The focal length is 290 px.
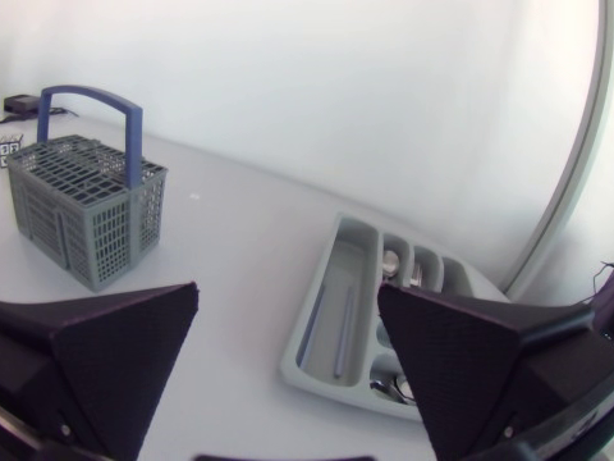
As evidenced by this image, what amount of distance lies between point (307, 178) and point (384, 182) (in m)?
0.21

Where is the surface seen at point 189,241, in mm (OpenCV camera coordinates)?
(-181, 18, 426)

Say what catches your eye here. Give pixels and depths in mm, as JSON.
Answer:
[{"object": "tray", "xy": [322, 314], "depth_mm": 384}, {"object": "basket", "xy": [86, 204], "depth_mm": 231}]

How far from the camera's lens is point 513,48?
53.7 centimetres

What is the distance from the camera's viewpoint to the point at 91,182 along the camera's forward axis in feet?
0.84

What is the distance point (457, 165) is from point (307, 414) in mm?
727

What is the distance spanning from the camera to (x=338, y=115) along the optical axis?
71.1cm

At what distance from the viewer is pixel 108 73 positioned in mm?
703

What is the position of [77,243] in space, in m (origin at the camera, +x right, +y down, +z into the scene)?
(-0.246, 0.018, 0.242)

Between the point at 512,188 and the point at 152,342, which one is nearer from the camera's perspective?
the point at 152,342

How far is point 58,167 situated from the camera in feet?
0.84

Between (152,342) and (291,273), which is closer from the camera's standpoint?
(152,342)

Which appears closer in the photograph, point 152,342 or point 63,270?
point 152,342

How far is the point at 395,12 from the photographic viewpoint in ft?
1.84

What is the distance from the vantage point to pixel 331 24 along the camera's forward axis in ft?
1.97

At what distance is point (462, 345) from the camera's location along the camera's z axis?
0.186ft

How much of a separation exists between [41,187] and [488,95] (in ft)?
3.10

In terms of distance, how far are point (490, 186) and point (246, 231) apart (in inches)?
27.62
